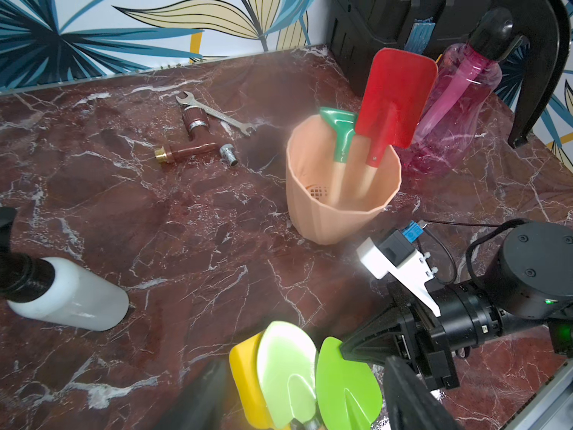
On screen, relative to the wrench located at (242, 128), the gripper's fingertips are lower.
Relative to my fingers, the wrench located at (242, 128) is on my left.
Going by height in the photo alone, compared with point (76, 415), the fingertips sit higher.
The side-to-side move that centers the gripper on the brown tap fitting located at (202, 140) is 15.7 cm to the left.
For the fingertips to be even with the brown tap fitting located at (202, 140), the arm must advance 34.5 cm.
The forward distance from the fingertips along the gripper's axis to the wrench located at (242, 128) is 40.2 cm.
